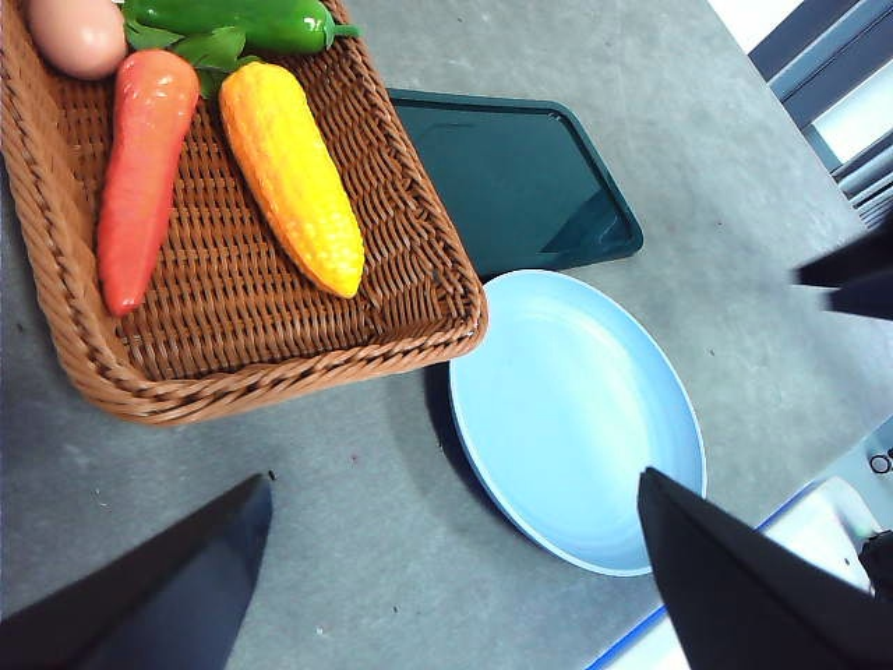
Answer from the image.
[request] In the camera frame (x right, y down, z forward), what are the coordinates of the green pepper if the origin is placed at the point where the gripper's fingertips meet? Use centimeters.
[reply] (-9.9, -20.7, 24.3)
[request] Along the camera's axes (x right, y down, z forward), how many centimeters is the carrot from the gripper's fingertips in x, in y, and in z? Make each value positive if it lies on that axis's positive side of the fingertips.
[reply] (-14.6, -15.0, 18.4)
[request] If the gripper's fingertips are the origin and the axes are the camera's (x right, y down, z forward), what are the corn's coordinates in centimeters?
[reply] (-8.6, -11.4, 20.1)
